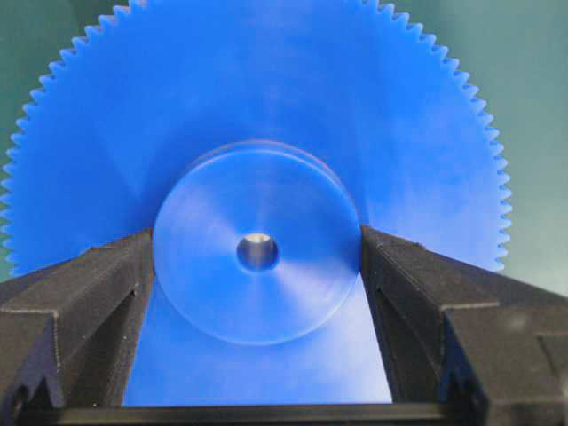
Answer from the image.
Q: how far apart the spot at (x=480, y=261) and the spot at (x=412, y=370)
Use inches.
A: 3.0 in
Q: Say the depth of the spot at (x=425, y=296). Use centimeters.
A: 10.5 cm
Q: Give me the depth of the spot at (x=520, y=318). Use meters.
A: 0.091 m
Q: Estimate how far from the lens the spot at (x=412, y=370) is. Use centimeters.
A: 12.6 cm
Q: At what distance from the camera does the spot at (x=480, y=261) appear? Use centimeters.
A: 18.9 cm
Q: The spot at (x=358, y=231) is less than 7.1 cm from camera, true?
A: No
